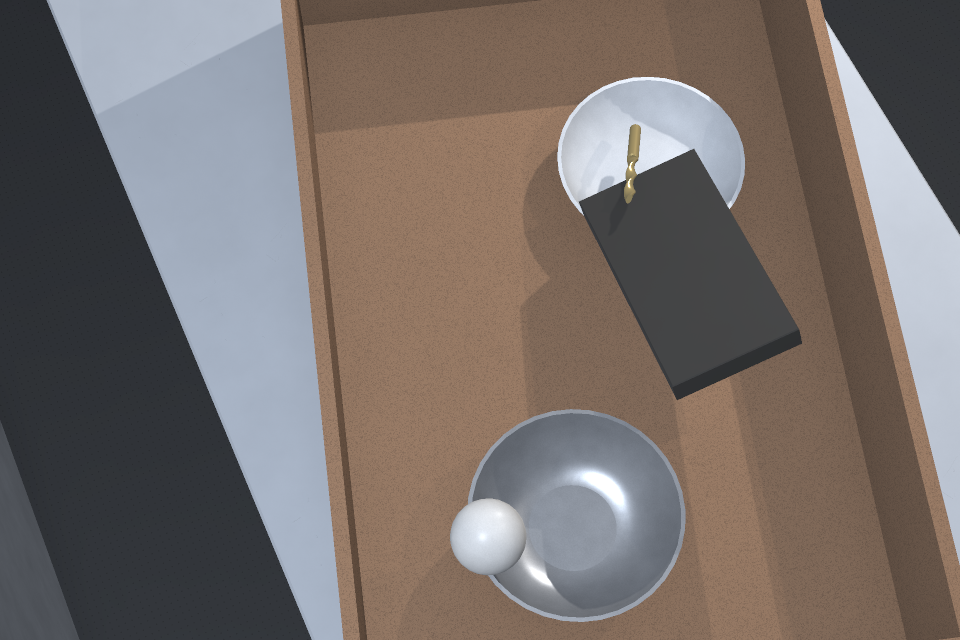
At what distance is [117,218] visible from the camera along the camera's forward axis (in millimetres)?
2160

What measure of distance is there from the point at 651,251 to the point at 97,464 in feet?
3.593

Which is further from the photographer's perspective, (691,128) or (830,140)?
(691,128)

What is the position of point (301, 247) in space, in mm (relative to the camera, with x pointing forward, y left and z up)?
(1238, 139, 57)

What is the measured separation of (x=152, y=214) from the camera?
1.248m

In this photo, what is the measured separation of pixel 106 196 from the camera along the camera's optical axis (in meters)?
2.173

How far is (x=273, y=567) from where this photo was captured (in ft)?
6.503

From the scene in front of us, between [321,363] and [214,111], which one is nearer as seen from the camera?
[321,363]

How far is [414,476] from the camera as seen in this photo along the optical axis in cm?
116.6

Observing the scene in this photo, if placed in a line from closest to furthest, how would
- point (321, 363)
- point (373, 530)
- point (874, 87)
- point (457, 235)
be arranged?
point (321, 363) → point (373, 530) → point (457, 235) → point (874, 87)

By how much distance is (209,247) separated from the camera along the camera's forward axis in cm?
123.7

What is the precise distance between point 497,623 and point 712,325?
26.0 centimetres

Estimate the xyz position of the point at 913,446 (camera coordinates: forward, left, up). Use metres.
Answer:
(1.058, -0.289, -0.084)

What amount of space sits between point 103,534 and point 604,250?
105.4 centimetres

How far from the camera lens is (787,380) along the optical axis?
119.7 centimetres

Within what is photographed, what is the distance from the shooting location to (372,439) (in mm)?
1177

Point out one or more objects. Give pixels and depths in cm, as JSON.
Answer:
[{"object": "bowl", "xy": [584, 513], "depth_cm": 115.3}]

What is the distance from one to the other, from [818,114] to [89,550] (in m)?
1.179
